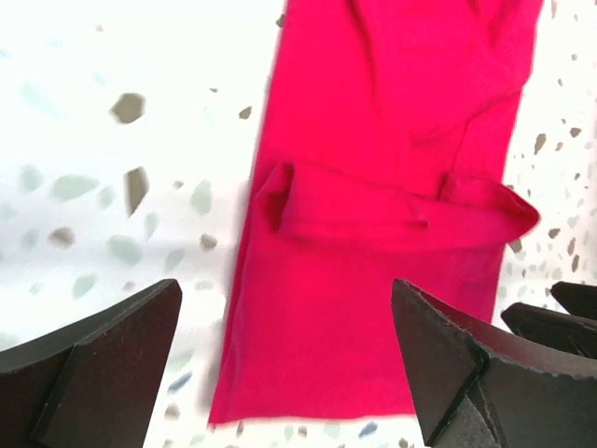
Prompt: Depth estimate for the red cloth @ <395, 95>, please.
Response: about 10 inches

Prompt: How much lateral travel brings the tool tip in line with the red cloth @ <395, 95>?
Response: 3 inches to the right

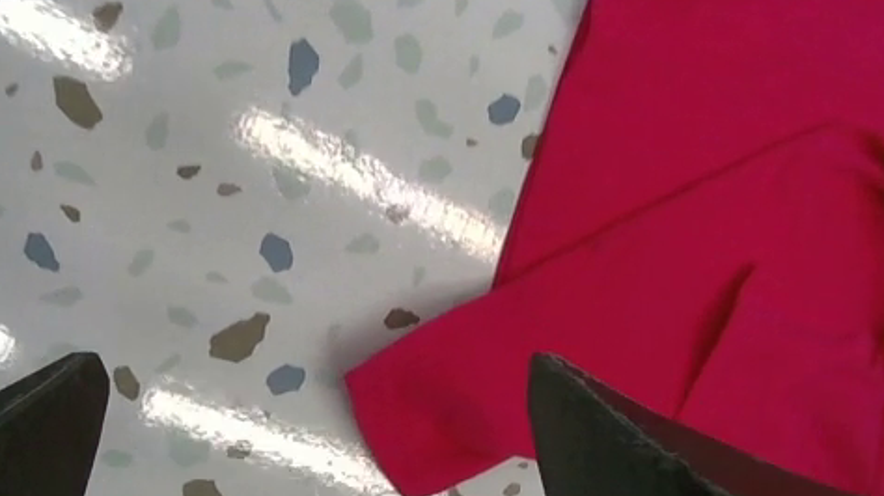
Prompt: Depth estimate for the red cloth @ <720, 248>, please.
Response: about 14 inches

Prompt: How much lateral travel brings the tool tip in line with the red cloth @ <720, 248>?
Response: 7 inches to the right

